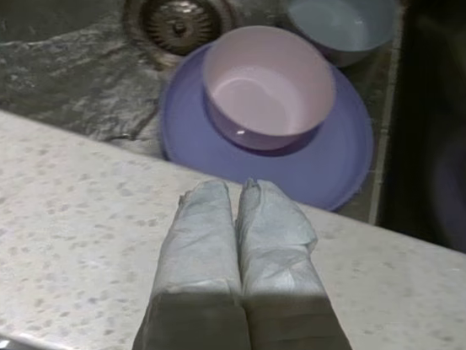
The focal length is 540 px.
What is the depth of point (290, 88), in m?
0.518
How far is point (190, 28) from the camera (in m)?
0.566
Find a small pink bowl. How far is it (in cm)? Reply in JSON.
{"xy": [267, 75], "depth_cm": 52.2}
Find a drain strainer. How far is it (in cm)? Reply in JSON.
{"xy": [178, 13], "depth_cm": 57.0}
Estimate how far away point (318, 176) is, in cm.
49.2
